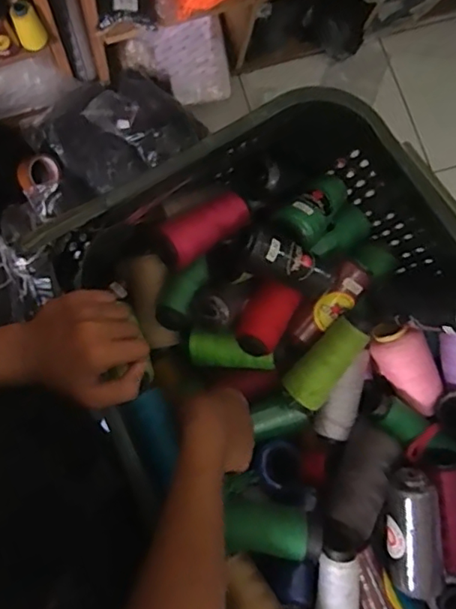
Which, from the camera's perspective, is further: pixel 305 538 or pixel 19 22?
pixel 19 22

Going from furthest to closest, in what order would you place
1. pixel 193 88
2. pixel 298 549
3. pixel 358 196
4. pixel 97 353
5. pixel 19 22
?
pixel 193 88
pixel 19 22
pixel 358 196
pixel 298 549
pixel 97 353

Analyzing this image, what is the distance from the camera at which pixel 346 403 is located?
64.3 centimetres

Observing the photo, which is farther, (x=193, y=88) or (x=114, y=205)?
(x=193, y=88)

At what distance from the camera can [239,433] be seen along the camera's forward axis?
1.854 ft

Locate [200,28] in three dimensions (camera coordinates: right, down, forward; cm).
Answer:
(-6.4, -66.0, 126.3)

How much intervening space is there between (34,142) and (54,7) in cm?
38.4

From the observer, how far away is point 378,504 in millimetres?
604

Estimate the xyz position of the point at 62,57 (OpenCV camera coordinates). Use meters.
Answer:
(-0.361, -0.541, 1.137)

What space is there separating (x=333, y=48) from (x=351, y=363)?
1.067 metres

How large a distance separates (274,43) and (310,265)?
1031 mm

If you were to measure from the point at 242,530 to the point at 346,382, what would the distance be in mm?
188

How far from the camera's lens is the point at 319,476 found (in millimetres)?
645

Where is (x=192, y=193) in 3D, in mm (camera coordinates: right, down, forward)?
(-41, -126, 620)

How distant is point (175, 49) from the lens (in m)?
1.261

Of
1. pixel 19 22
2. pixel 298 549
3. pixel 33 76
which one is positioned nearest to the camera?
pixel 298 549

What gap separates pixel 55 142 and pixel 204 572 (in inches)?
42.11

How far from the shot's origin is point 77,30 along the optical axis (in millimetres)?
1096

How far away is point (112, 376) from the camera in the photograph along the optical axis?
492 millimetres

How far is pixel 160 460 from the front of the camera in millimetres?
532

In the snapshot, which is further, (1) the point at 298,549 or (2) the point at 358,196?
(2) the point at 358,196

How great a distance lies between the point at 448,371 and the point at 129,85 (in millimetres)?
941

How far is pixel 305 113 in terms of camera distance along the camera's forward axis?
0.569 metres
